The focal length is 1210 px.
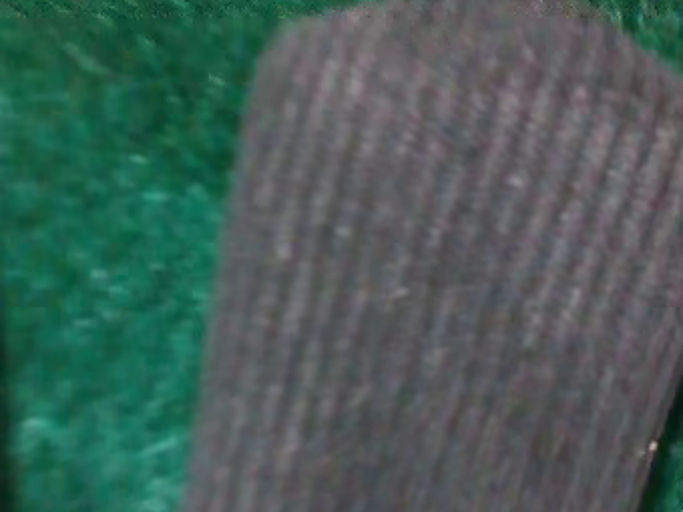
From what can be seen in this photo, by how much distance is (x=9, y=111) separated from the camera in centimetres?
16.2

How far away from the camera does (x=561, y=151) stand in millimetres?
130

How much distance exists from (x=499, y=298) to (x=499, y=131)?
0.018 m

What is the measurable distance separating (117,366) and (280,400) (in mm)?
39

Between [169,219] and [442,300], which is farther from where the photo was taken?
[169,219]

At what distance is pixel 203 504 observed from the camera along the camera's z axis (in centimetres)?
14.2

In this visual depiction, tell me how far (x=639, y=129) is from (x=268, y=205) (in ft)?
0.131

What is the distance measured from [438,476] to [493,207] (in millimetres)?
31

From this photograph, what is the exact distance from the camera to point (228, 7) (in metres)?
0.157

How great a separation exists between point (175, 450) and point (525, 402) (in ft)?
0.184

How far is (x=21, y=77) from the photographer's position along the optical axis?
161 mm

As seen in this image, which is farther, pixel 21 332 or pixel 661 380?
pixel 21 332

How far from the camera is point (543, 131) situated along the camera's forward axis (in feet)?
0.427

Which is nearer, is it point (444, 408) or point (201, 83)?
point (444, 408)

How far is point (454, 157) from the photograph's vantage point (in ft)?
0.431

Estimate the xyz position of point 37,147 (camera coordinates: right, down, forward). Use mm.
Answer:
(-41, -15, 163)

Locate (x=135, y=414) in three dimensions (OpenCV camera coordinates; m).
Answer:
(-0.029, 0.022, 0.169)

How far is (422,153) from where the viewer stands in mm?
132

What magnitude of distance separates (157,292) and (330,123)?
44mm

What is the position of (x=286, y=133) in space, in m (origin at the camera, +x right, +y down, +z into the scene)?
(-0.006, -0.014, 0.135)

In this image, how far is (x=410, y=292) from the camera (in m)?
0.134
